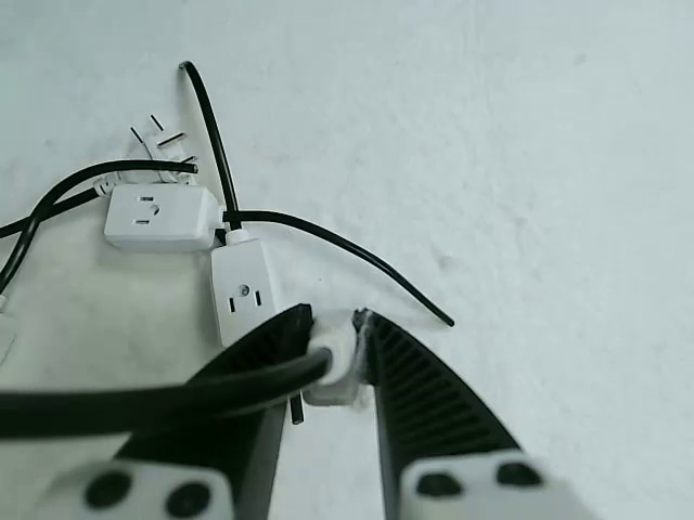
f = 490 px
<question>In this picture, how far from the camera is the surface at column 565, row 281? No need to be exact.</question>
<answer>24 centimeters</answer>
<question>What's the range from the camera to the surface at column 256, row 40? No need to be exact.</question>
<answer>30 centimeters</answer>
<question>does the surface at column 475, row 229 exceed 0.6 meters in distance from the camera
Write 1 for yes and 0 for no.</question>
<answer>0</answer>
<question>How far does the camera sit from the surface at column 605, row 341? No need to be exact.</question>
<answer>23 centimeters</answer>
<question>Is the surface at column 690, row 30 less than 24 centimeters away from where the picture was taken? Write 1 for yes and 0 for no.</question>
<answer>0</answer>
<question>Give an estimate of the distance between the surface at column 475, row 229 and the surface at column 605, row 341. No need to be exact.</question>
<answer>8 centimeters</answer>
